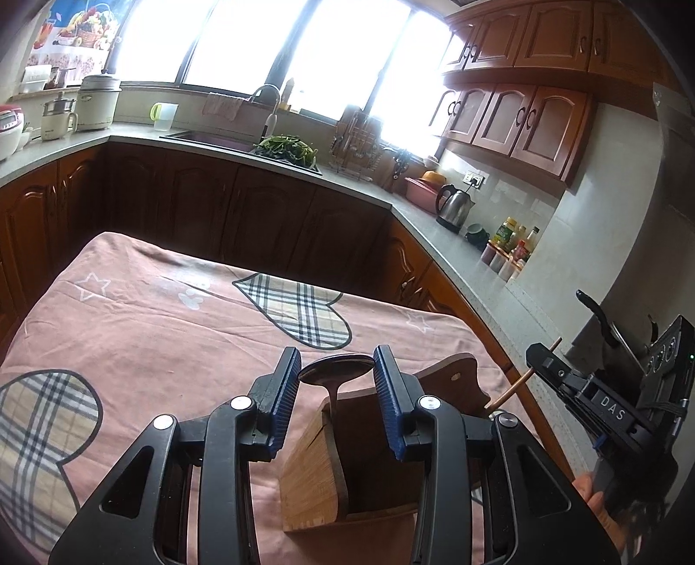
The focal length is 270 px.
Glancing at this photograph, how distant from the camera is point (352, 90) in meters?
1.474

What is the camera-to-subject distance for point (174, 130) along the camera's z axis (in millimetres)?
1126

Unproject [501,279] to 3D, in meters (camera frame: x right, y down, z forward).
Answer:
(0.670, -0.021, 0.922)

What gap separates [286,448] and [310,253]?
3.675 ft

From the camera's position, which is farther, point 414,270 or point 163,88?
point 163,88

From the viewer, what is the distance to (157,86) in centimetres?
111.6

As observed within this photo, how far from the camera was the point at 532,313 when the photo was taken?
0.721 metres

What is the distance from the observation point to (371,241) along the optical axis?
1292 millimetres

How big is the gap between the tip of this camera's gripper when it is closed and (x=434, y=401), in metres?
0.062

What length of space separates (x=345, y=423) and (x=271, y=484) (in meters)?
0.129

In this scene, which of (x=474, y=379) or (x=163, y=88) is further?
(x=163, y=88)

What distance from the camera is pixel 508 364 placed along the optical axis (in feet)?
1.632

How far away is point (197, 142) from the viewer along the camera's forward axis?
100.0 cm

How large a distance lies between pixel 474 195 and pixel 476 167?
21.1 centimetres

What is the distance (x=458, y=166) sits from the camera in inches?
62.42

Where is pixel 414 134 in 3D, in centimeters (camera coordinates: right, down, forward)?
(58.6, -110.7, 168.6)

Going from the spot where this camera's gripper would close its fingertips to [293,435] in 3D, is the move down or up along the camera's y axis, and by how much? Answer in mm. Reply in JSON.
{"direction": "down", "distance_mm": 117}

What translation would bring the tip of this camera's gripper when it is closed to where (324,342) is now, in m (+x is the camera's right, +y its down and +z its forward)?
(-0.013, 0.047, 0.242)

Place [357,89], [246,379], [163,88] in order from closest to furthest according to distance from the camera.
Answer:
[246,379] < [163,88] < [357,89]

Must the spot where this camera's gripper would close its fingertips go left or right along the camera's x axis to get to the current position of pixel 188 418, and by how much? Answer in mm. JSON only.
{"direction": "left", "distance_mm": 139}

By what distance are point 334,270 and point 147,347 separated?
115.0 centimetres

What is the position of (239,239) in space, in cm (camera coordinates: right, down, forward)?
(-44.7, -21.3, 120.1)

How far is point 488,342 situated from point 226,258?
1.165 metres

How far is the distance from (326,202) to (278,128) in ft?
2.166

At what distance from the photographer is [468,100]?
3.662 ft

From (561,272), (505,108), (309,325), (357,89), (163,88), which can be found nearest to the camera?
(309,325)
